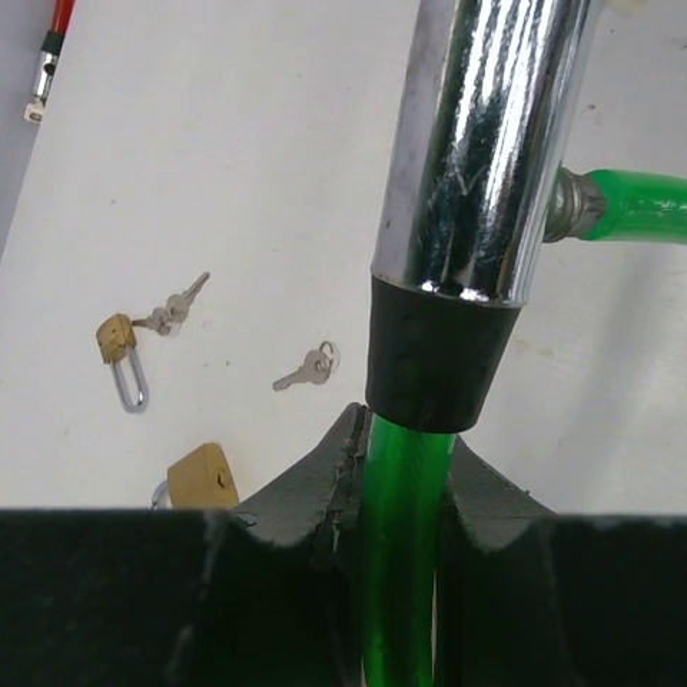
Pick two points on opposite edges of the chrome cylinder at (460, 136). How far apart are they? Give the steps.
True span ~ 1.8 cm
Endpoints: (399, 124), (562, 156)
Span in pixels = sqrt((562 - 399)**2 + (156 - 124)**2) = 166 px
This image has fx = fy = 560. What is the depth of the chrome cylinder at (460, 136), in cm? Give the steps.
Distance from the camera = focal length * true span / span in pixels = 560 * 1.8 / 166 = 6.1 cm
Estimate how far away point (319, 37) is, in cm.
34.2
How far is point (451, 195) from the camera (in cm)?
6.0
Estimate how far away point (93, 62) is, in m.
0.467
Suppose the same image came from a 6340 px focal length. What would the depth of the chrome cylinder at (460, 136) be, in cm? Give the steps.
Distance from the camera = focal length * true span / span in pixels = 6340 * 1.8 / 166 = 68.7 cm
